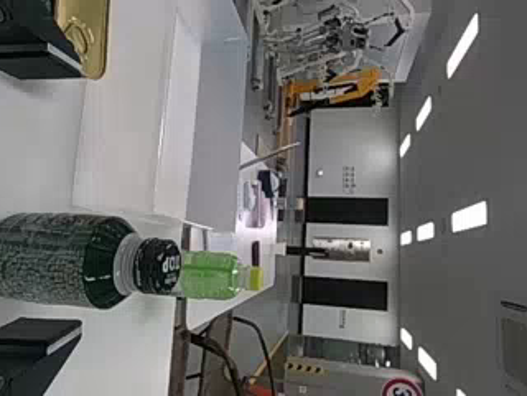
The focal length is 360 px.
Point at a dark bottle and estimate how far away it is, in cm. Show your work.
Location: (74, 259)
Edges: (77, 306), (84, 216)
Size in pixels = √((84 - 77)² + (306 - 216)²) = 90 px
Actual size ≈ 6.0 cm
Distance from the camera = focal length × actual size / size in pixels = 360 × 6.0 / 90 = 24.0 cm
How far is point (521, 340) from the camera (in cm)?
310.3
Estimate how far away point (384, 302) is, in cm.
718.3
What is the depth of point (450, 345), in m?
4.621
